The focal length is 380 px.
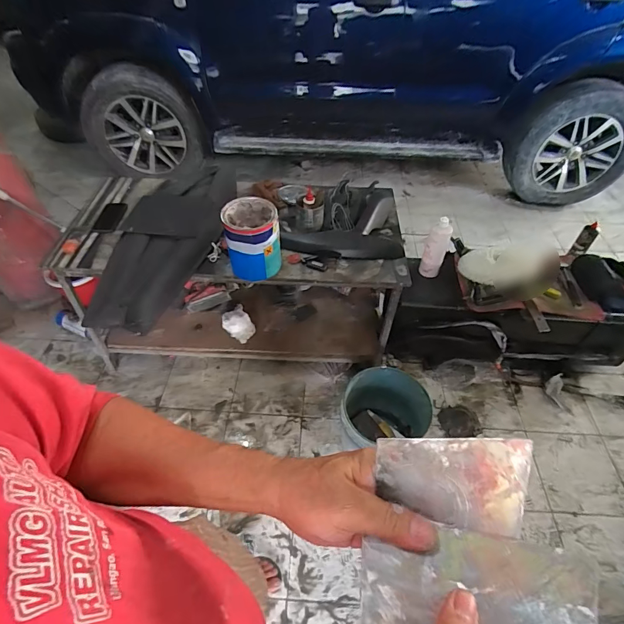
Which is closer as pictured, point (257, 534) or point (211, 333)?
point (257, 534)

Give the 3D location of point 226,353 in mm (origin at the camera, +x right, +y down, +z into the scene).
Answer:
(-366, 177, 1637)

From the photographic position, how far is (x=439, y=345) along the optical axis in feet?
5.599

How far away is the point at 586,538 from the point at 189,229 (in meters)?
1.825

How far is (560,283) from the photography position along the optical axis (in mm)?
1680

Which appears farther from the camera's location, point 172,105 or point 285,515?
point 172,105

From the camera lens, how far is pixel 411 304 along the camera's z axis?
1568mm

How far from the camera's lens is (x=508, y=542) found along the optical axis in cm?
25.6

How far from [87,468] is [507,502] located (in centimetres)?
33.1

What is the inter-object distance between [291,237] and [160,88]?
1.724m

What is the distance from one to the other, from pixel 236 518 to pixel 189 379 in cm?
65.7

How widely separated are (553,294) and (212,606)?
1.648 meters

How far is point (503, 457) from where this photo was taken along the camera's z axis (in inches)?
9.82

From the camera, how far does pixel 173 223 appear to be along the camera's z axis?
138.6cm

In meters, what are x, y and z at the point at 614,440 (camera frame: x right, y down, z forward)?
(1.324, 0.564, 1.671)

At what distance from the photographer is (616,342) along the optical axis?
1.845 m

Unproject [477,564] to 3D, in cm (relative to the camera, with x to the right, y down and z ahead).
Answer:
(10.9, 16.7, 25.2)

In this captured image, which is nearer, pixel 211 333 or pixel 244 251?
pixel 244 251

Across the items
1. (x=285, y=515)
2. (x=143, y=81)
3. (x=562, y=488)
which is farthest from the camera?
(x=143, y=81)

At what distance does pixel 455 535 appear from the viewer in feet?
0.878

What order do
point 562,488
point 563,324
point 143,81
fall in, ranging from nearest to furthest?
point 562,488, point 563,324, point 143,81

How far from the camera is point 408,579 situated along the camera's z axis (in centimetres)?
25.3
